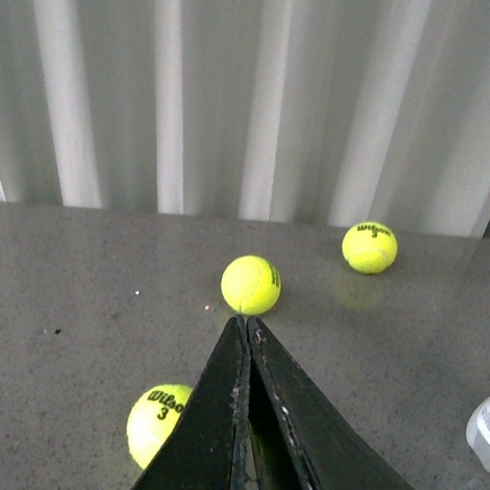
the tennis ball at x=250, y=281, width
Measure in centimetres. 6.6
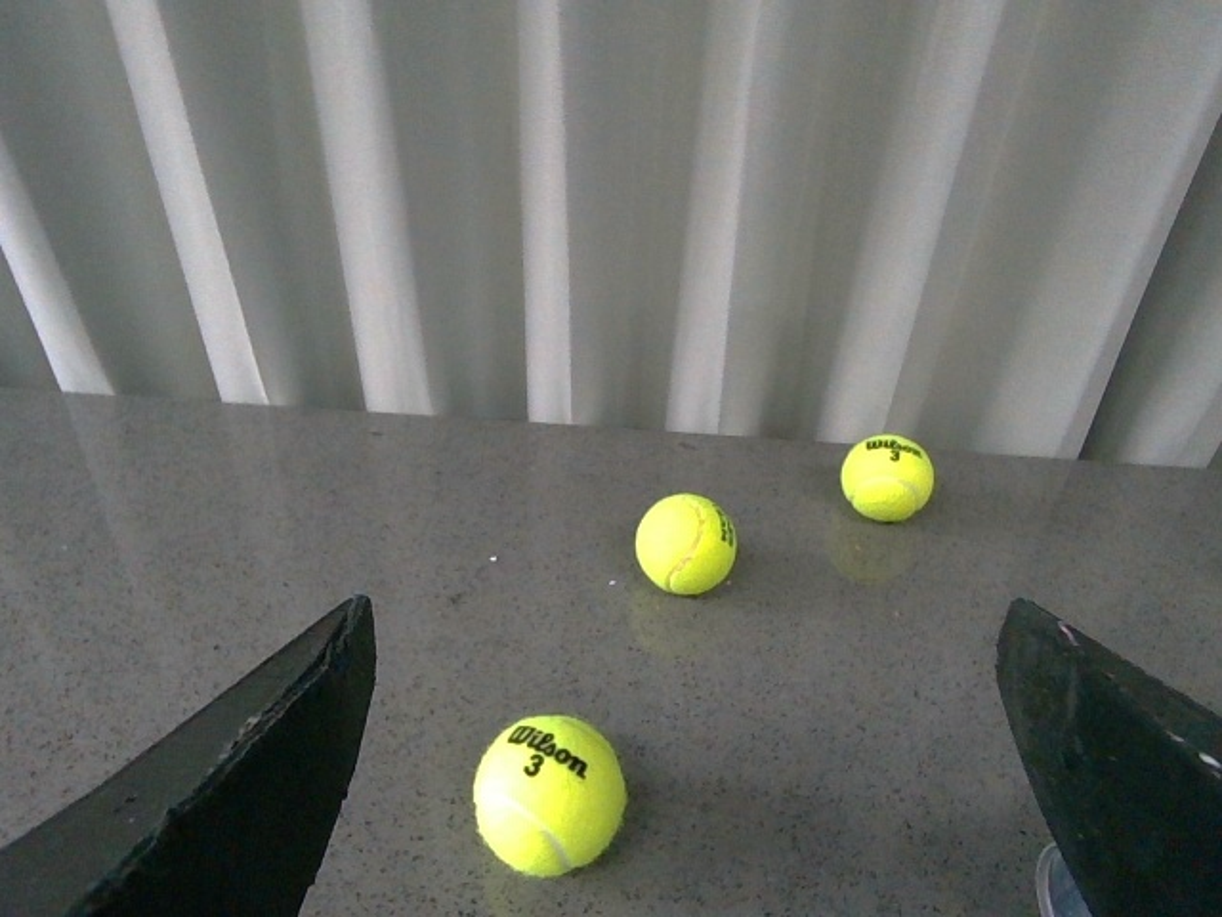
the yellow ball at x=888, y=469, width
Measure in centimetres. 6.8
